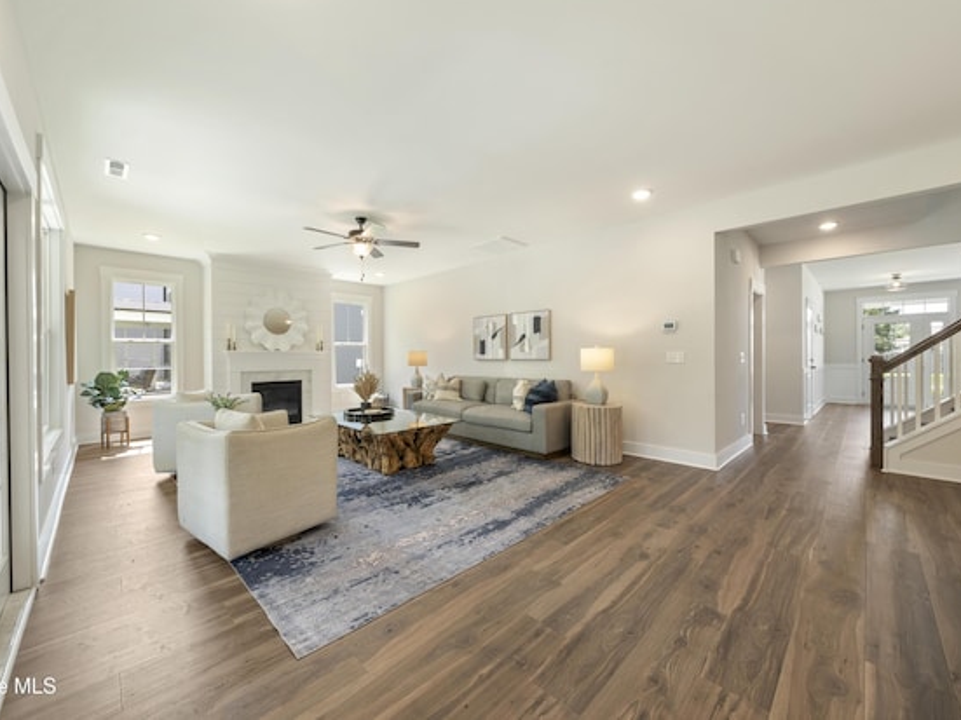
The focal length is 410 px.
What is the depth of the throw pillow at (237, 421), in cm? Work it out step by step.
Edge pixels: (213, 420), (259, 420)
True span: about 29.2 cm
Span in the image = 259 - 213 = 46 px
Depth = focal length * true span / span in the image = 410 * 29.2 / 46 = 260.3 cm
